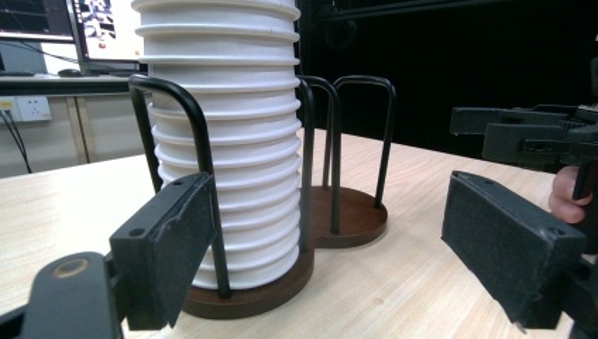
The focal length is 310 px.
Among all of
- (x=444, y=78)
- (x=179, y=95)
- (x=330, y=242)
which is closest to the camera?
(x=179, y=95)

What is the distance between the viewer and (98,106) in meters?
1.30

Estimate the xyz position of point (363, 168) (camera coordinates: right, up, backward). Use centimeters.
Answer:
(9.3, 0.0, -43.8)

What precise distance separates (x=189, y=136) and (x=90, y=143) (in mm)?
1436

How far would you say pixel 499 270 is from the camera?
0.237 feet

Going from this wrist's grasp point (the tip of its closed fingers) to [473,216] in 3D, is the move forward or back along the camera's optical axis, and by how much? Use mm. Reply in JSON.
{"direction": "back", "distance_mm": 30}

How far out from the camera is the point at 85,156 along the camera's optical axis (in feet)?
4.28

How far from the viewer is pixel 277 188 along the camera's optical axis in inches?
6.78

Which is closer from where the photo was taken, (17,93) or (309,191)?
(309,191)

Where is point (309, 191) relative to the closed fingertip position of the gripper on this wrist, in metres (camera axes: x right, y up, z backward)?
(-0.003, -0.008, -0.092)

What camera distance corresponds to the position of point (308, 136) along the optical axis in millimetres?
193

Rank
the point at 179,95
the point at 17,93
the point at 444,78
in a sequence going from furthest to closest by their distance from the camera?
the point at 17,93 → the point at 444,78 → the point at 179,95

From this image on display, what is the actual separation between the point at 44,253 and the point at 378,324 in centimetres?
25.2

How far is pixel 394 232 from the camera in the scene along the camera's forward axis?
26.8cm

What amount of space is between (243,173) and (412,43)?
1.05m

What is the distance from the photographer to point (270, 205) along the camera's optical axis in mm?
171

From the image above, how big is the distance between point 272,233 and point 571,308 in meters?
0.14

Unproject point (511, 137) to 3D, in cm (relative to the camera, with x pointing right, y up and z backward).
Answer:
(13.4, 2.0, -19.0)

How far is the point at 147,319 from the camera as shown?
0.218ft

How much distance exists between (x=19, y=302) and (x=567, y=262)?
267mm

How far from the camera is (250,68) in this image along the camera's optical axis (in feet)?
0.48

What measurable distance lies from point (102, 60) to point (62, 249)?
5.261 feet

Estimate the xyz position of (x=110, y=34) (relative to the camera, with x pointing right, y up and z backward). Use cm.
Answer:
(-92.2, 66.1, -149.1)

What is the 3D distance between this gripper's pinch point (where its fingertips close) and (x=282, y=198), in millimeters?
67

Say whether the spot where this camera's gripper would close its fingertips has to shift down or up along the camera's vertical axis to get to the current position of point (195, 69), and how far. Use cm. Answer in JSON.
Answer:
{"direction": "up", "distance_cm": 5.2}

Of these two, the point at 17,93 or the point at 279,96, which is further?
the point at 17,93

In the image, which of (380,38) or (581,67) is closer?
(581,67)
